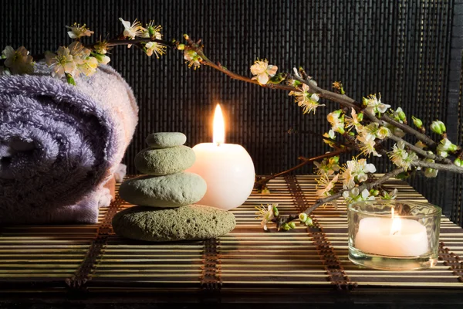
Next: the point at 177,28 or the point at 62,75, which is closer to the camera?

the point at 62,75

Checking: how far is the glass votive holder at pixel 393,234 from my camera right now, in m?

0.583 m

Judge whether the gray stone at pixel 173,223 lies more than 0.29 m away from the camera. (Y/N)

Y

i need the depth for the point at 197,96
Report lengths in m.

0.877 m

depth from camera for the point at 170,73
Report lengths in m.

0.873 m

